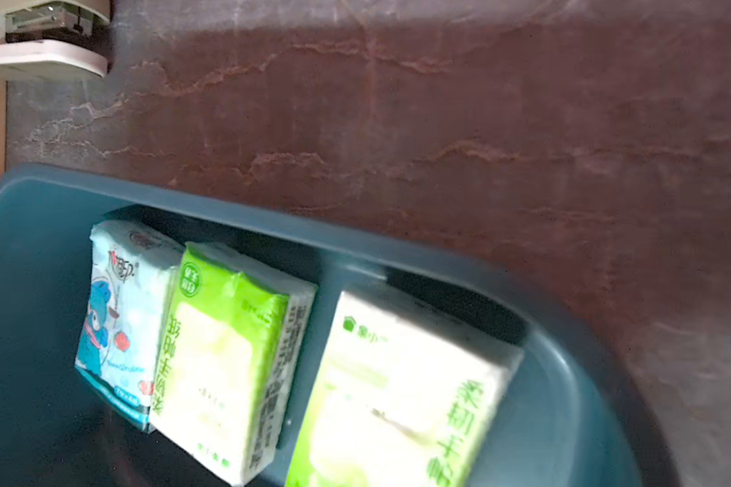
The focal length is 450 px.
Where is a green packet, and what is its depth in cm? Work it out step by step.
Position in the image: (413, 377)
Edge pixels: (309, 401), (470, 469)
Size in the image = √((470 − 309)² + (469 − 401)²) = 175 px
Actual size ≈ 5.2 cm
Depth = focal length × actual size ÷ size in the image = 450 × 5.2 ÷ 175 = 13.4 cm
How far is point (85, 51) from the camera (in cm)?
21.8
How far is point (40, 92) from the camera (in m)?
0.267
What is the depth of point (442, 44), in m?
0.153
